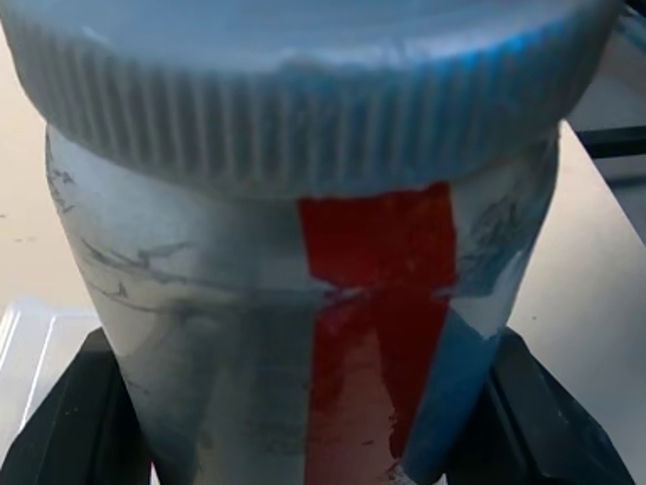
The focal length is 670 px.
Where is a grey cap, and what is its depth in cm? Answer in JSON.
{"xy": [246, 46], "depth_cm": 4.9}
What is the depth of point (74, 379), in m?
0.098
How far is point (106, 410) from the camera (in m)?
0.092
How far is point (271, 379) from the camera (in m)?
0.070
